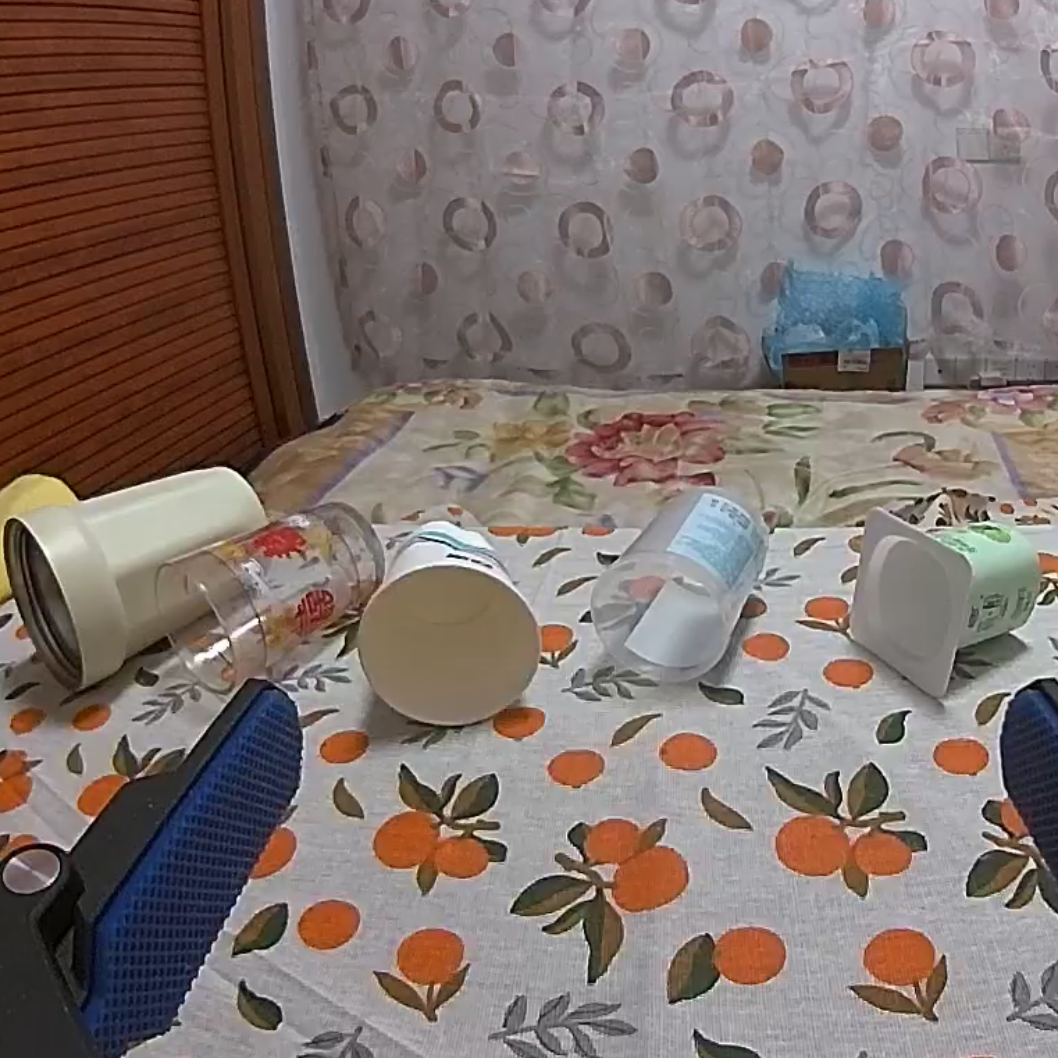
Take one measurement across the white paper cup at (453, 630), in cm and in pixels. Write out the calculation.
Real span ~ 7.0 cm
Edges: (374, 595), (536, 668)
Span in the image = sqrt((536 - 374)**2 + (668 - 595)**2) = 178 px
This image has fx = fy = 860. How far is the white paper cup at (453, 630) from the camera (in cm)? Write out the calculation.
Distance = focal length * real span / span in the image = 860 * 7.0 / 178 = 33.8 cm
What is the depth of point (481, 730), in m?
0.328
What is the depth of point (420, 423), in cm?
146.3
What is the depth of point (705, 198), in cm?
215.7
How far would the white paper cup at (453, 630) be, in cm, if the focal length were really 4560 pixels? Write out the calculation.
Distance = focal length * real span / span in the image = 4560 * 7.0 / 178 = 179.3 cm
